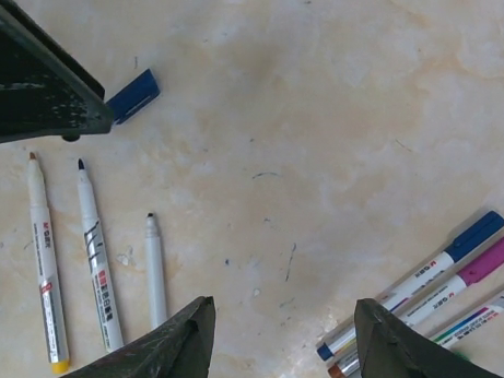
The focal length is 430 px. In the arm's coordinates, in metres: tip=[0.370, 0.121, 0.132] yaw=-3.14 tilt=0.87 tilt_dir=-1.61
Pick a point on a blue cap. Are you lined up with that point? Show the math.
Blue cap: pixel (492, 221)
Spot straight below the gripper: (278, 278)
Offset right in the picture ≈ 0.129 m
Offset up in the picture ≈ 0.036 m
Picture right, in the arm's axes = (cos(yaw), sin(yaw)) = (cos(-3.14), sin(-3.14)) = (-1.000, -0.002)
Picture up, in the arm's axes = (-sin(yaw), cos(yaw)) = (0.002, -1.000)
Move = offset right × picture right + offset up × picture up = 0.129 × (-1.000, -0.002) + 0.036 × (0.002, -1.000) = (-0.129, -0.036) m
Target = tip + move = (0.370, 0.121) + (-0.129, -0.036) = (0.241, 0.085) m
Distance to move = √((-0.129)² + (-0.036)²) = 0.134 m
Lined up (within 0.02 m)? 0.134 ≥ 0.02, so no
